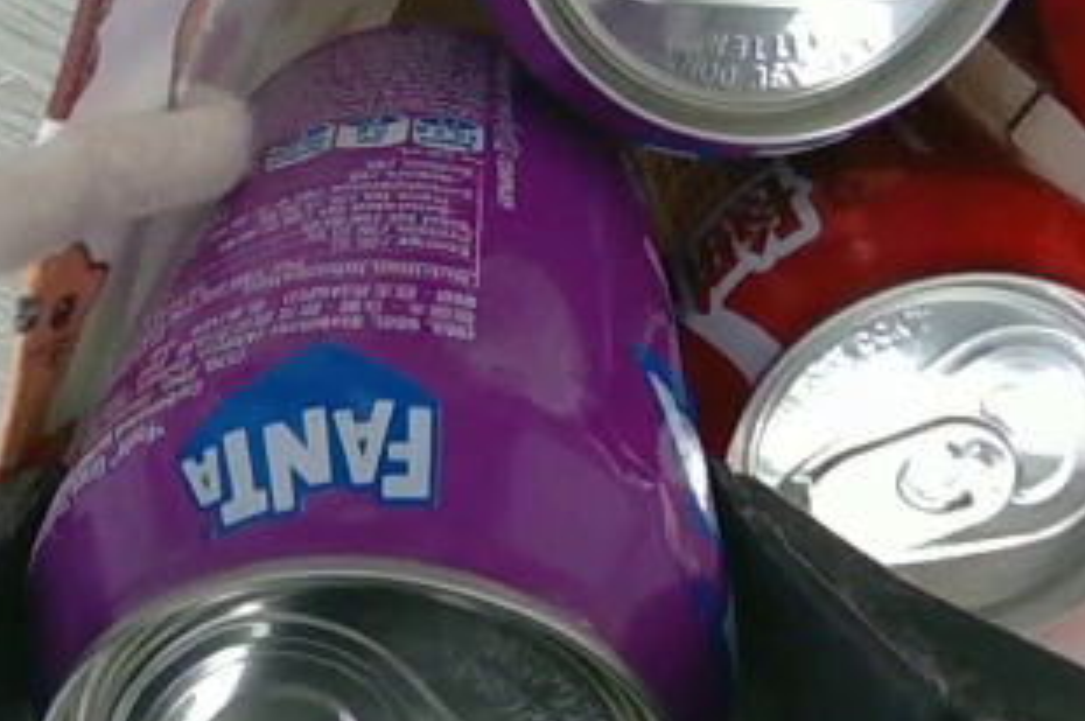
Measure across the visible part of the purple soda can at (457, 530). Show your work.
Real span ≈ 5.7 cm
Endpoints: (43, 530), (715, 530)
Apparent span = 715 - 43 = 672 px
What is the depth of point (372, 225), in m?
0.13
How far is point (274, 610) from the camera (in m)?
0.10
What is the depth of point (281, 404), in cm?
10.9
